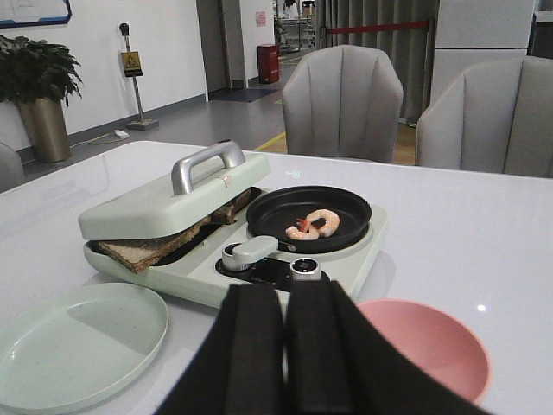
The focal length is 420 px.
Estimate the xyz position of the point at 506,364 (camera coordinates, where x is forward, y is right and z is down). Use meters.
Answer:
(0.407, 0.221, 0.158)

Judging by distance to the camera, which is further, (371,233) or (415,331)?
(371,233)

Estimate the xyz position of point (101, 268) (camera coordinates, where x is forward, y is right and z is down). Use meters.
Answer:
(0.539, -0.218, 0.089)

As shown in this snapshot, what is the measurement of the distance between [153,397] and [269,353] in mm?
363

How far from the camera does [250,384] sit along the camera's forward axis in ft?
0.244

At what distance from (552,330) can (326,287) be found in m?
0.452

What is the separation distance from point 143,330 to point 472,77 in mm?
1149

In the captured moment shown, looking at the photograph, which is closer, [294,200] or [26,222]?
[294,200]

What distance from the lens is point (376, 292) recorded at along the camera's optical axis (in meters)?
0.519

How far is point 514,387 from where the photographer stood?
38.2cm

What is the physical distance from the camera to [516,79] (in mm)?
1203

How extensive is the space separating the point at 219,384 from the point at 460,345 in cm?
38.5

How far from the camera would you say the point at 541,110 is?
115.4cm

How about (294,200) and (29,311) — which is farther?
(294,200)

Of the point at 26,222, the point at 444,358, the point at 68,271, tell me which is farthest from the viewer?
the point at 26,222

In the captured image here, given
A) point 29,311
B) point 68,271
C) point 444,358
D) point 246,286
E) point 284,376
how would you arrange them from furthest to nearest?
1. point 68,271
2. point 29,311
3. point 444,358
4. point 246,286
5. point 284,376

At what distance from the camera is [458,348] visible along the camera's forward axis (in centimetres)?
39.6

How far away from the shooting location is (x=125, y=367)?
42.3 centimetres

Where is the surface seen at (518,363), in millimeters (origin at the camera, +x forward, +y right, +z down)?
(408, 232, 158)

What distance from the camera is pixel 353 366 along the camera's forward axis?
0.076 metres

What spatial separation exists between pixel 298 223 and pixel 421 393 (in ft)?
1.639

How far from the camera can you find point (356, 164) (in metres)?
0.934

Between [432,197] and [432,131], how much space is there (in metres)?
0.535
